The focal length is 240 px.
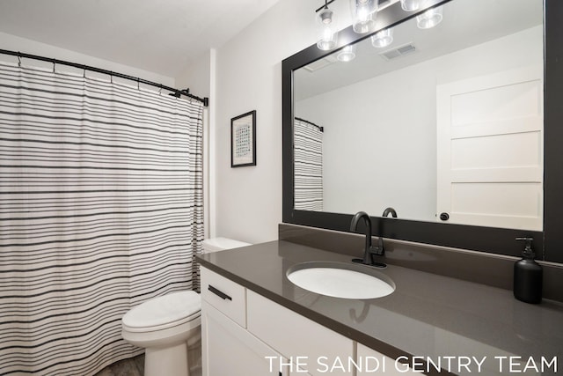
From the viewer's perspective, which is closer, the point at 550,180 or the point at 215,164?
the point at 550,180

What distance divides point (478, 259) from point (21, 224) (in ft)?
7.53

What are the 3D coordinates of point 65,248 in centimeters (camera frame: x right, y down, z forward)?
(-138, 39, 156)

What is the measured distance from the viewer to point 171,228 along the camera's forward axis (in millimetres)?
2059

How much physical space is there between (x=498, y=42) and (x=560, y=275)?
0.77 meters

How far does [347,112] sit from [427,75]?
15.0 inches

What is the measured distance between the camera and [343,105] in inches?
51.5

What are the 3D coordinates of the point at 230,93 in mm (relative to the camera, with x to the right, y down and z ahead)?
(-443, -811, 2105)

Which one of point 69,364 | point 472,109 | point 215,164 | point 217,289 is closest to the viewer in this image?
point 472,109

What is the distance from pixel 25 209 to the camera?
1.46 meters

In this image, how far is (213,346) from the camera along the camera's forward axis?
1131mm

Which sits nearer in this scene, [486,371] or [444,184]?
[486,371]

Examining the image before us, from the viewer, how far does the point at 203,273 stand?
118cm

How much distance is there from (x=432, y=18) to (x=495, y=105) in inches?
18.0

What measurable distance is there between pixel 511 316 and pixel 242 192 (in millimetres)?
1663

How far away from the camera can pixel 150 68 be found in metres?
2.62

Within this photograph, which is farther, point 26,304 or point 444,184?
point 26,304

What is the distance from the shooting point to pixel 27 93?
1.47 meters

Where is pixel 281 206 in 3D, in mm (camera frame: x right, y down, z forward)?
(-3, 125, 1657)

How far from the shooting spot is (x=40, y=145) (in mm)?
1507

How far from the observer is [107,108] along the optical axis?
1770 millimetres

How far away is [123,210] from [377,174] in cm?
177

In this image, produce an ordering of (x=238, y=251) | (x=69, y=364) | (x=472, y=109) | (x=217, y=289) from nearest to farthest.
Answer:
(x=472, y=109) → (x=217, y=289) → (x=238, y=251) → (x=69, y=364)
